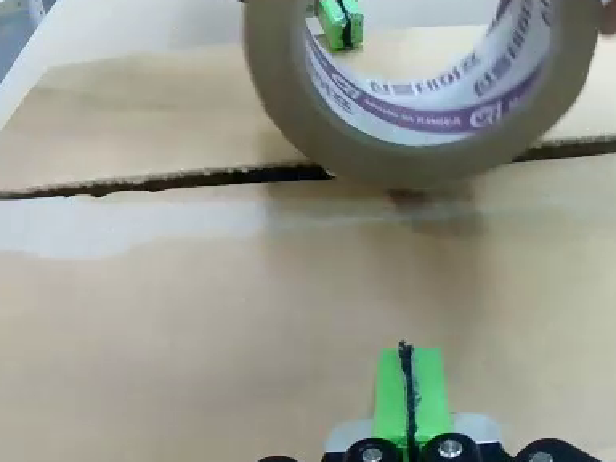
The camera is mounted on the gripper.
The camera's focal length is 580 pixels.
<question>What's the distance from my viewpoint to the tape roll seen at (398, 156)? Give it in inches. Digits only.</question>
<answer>7.0</answer>
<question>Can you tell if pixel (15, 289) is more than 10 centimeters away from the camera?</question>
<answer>Yes</answer>
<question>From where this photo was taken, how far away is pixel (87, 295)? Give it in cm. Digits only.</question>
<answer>19.2</answer>
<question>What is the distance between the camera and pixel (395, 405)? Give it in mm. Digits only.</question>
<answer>121</answer>
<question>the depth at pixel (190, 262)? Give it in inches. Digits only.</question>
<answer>7.8</answer>
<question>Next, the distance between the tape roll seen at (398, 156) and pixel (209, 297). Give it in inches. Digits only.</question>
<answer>3.0</answer>
